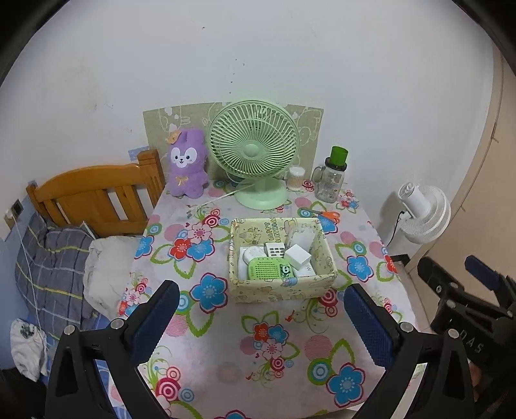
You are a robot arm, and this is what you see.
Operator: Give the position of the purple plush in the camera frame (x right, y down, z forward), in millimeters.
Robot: (-224, -186, 560)
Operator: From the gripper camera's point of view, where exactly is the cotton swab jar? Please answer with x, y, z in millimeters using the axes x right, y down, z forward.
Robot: (120, -160, 644)
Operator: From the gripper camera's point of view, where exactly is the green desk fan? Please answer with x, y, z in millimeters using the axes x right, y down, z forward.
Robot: (-15, -164, 422)
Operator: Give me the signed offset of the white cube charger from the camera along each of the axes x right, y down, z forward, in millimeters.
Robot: (80, 66, 407)
